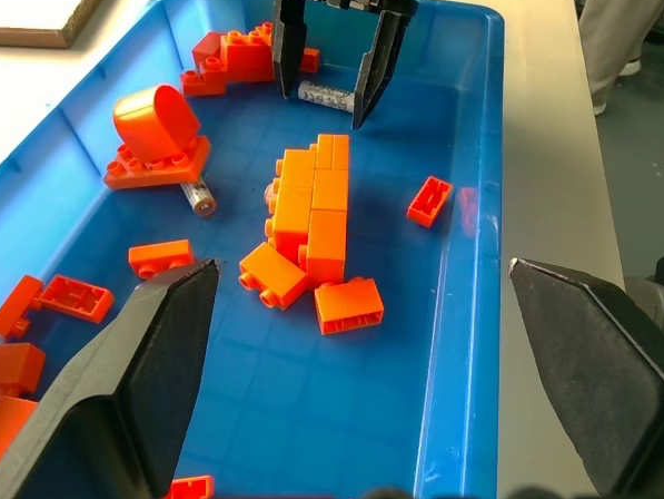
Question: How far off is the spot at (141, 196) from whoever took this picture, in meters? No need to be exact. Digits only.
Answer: 0.26

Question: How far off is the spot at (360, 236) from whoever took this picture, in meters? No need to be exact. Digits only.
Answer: 0.25

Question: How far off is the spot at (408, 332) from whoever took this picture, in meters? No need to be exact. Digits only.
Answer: 0.21

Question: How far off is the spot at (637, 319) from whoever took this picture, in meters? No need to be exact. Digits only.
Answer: 0.07

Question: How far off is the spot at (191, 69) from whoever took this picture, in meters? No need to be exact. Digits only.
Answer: 0.31

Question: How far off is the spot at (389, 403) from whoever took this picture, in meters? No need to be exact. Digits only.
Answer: 0.19

